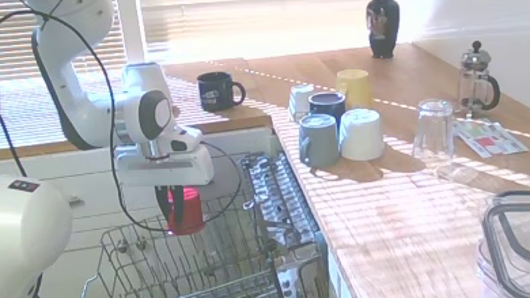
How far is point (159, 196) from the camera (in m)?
1.113
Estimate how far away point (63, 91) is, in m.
0.870
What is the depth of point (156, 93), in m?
0.959
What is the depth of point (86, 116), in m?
0.917
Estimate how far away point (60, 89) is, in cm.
86.5
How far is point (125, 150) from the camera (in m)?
1.085
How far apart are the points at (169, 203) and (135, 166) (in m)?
0.104
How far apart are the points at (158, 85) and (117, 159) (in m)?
0.194
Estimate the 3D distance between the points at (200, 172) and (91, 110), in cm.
24.4
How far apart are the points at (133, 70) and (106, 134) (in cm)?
13.3
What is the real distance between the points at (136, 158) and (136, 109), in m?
0.193
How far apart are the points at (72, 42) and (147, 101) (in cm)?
18.0
